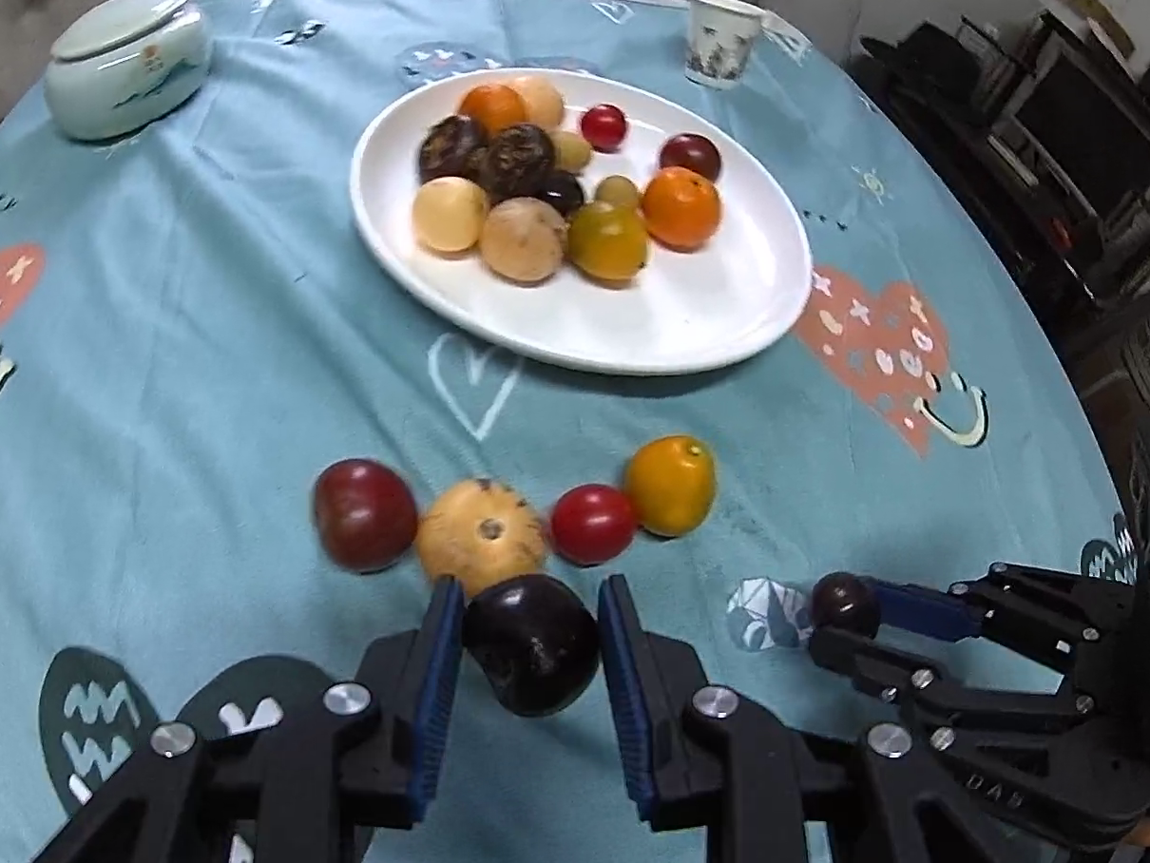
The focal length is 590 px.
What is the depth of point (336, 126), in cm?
32.2
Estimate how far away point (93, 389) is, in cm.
21.4
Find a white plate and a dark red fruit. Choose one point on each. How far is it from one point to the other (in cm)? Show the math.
White plate: at (710, 308), depth ≈ 29.0 cm
Dark red fruit: at (362, 501), depth ≈ 18.8 cm
Offset across the image ≈ 17.5 cm
Depth offset = 29.0 − 18.8 = 10.2 cm
Straight-line distance = √(offset across the image² + depth offset²) = √(17.5² + 10.2²) = 20.3 cm
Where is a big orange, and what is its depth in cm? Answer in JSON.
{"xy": [679, 204], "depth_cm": 28.2}
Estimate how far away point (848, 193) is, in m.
0.385
